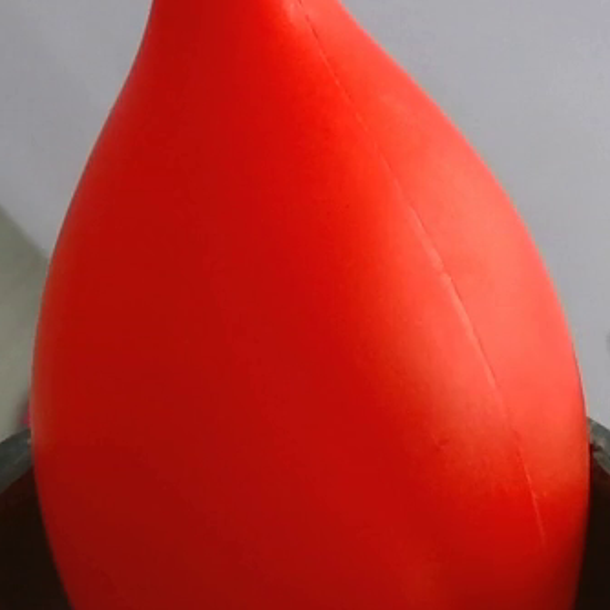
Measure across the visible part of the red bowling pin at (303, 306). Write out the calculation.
Actual span: about 5.5 cm
Opposite edges: (42, 306), (559, 306)
Apparent span = 559 - 42 = 517 px
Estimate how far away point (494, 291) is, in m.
0.076
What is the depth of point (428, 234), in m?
0.073
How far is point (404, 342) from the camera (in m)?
0.071
